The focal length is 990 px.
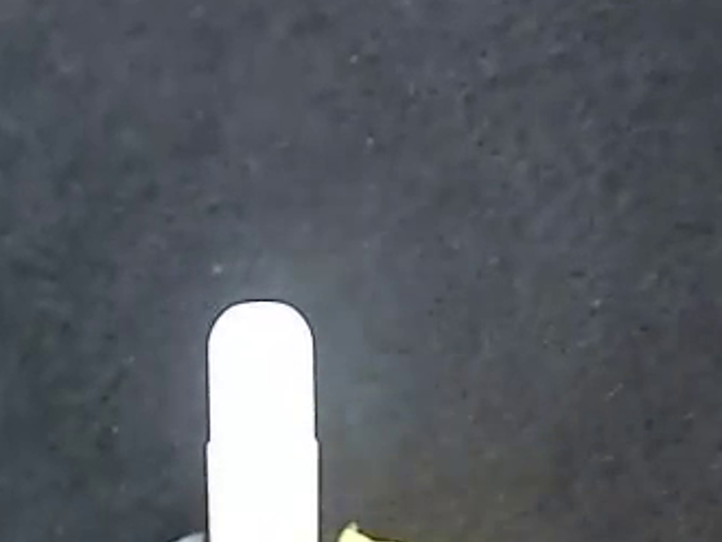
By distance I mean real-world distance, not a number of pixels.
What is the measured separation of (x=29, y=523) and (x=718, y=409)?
0.101 meters

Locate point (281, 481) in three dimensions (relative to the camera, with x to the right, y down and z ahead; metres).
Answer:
(-0.011, 0.029, 0.132)

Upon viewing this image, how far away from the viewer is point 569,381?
0.476ft

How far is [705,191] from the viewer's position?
0.144m

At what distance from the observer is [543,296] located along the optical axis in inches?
5.59

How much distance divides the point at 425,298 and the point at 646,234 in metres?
0.032

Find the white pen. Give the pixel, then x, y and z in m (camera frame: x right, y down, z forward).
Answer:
[261,488], at (-0.013, 0.029, 0.131)

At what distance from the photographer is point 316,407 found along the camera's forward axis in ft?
0.459

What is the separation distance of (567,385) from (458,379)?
16 millimetres

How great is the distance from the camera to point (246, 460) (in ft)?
0.441

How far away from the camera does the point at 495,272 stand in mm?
140

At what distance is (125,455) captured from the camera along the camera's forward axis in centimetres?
13.5

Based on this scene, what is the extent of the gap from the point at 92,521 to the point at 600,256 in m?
0.080

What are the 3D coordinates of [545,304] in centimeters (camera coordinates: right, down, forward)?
(2.6, 0.5, 14.2)

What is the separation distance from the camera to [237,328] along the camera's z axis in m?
0.133
